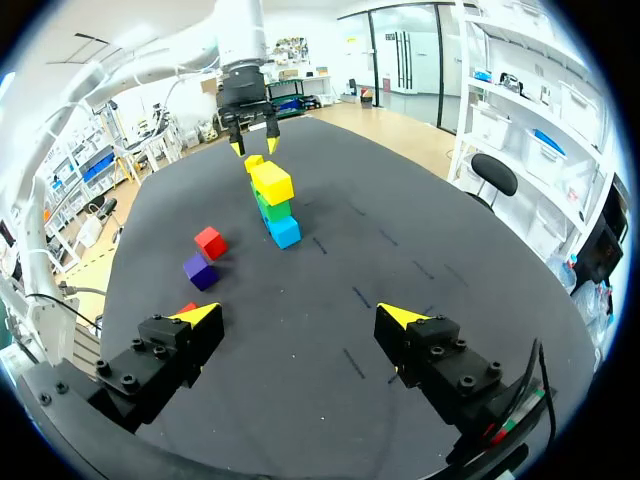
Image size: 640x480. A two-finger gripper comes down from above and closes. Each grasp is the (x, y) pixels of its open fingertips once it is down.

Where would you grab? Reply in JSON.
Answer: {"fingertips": [[189, 284], [218, 266]]}

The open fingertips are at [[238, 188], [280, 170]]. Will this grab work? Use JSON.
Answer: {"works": true}

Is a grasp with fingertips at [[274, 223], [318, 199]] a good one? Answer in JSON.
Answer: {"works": false, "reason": "misses"}

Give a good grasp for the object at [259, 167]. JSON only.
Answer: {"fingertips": [[248, 199], [293, 181]]}

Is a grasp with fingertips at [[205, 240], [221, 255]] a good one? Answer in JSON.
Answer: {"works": true}

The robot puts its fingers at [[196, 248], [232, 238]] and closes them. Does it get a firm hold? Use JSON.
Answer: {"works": true}

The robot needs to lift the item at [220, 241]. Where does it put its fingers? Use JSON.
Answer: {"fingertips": [[196, 251], [231, 244]]}

